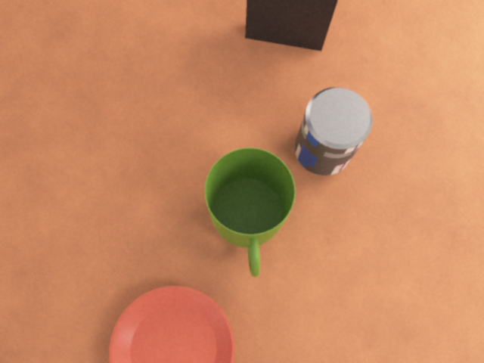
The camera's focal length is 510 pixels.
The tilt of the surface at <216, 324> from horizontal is 37°.
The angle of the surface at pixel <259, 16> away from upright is 0°.
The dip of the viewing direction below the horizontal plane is 74°.
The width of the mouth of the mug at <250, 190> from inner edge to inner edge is 9.2 cm.
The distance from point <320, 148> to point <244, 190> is 12.2 cm.
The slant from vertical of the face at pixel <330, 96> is 90°.
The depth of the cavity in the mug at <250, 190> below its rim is 10.5 cm.
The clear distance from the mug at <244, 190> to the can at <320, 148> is 4.5 cm.
